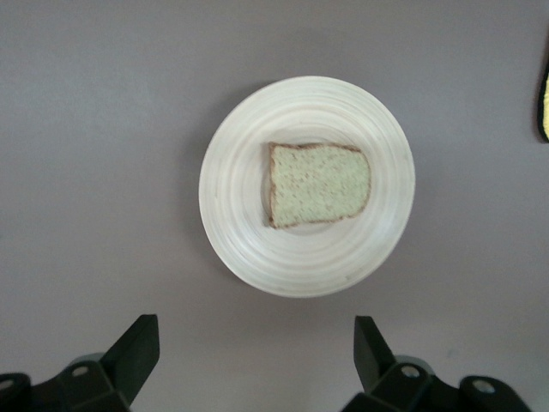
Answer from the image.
Does the plate at pixel column 241, row 233 or the spot at pixel column 340, row 324 sit farther from the camera? The spot at pixel column 340, row 324.
Tell me whether the spot at pixel column 259, row 175 is closer to the camera than the spot at pixel column 444, row 298. Yes.
Distance between the spot at pixel column 534, row 279 and the plate at pixel column 241, row 233 please
I need it in m. Round it. 0.58 meters.
